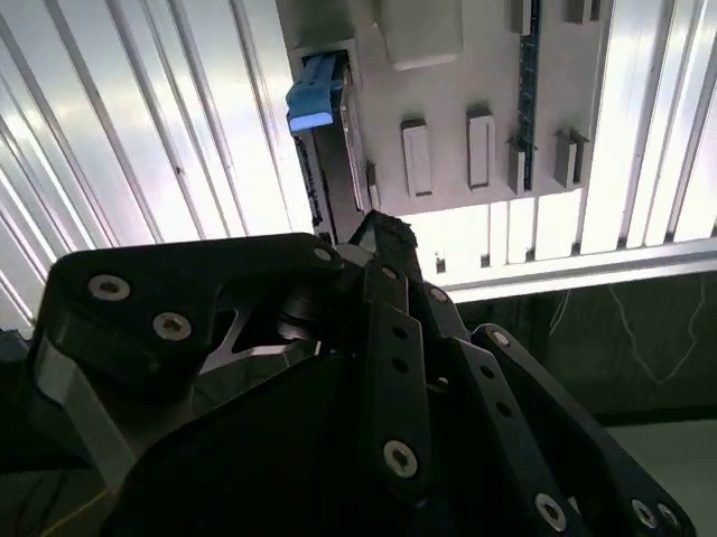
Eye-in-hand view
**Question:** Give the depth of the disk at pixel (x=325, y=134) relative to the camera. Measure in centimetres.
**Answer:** About 17.9 cm.

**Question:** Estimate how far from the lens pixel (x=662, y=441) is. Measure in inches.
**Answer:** About 68.2 in.

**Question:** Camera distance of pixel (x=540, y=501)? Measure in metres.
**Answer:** About 0.066 m.

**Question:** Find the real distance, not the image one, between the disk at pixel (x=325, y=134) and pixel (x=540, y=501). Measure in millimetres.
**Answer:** About 149 mm.

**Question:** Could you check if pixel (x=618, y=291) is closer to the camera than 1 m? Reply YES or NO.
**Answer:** NO.

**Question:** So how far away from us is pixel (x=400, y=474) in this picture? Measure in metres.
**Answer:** About 0.061 m.

